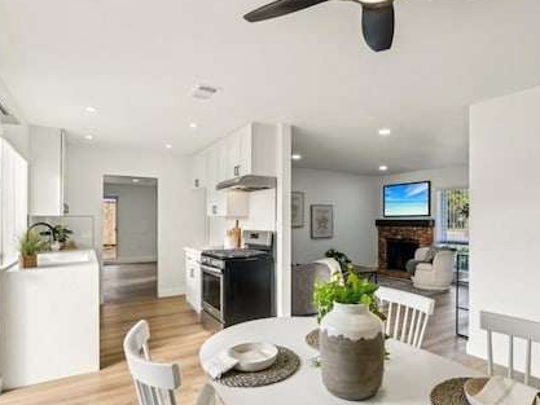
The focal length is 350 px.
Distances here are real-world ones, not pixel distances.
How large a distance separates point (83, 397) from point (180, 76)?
2.50 m

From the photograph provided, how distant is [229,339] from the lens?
1700 mm

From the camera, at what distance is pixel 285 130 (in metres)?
4.11

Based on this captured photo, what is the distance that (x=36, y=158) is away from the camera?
4672 millimetres

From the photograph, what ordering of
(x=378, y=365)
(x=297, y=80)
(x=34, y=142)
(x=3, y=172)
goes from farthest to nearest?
1. (x=34, y=142)
2. (x=3, y=172)
3. (x=297, y=80)
4. (x=378, y=365)

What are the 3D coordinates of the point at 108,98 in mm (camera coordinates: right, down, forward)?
(-1416, -921, 3428)

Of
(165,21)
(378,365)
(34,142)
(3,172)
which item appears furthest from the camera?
(34,142)

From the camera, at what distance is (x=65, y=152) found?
524cm

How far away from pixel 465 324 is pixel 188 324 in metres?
3.42

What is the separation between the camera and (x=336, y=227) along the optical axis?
830 centimetres

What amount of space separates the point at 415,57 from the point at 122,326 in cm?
429

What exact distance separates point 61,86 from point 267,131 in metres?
1.92

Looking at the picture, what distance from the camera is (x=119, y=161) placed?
5.84 metres

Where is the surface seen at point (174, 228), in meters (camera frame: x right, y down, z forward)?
(-1.55, 0.45, 6.16)

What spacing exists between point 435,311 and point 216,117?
3.85m

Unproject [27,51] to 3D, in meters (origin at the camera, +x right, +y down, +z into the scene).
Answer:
(-1.50, -0.95, 2.50)

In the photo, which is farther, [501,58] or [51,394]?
[51,394]

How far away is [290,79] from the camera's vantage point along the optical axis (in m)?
2.77

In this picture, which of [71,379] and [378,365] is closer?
[378,365]

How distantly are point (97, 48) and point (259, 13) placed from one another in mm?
1392

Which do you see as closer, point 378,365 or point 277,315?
point 378,365

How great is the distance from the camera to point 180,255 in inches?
242

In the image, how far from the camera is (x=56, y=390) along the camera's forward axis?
2.92 metres
